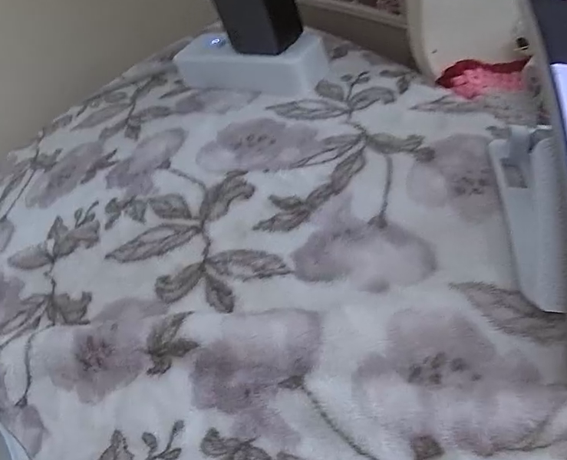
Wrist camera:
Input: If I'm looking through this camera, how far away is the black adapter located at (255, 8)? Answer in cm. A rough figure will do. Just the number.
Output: 29
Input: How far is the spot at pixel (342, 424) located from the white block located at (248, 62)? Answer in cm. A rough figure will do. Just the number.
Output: 26
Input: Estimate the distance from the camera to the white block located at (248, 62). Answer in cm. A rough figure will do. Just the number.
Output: 33
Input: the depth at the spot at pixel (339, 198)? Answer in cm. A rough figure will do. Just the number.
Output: 25
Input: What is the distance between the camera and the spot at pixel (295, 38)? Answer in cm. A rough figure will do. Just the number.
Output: 33
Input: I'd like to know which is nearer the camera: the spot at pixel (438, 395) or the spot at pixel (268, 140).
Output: spot at pixel (438, 395)
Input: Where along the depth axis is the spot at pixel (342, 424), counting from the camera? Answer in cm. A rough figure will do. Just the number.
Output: 17
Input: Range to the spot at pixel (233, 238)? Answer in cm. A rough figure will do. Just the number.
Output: 25
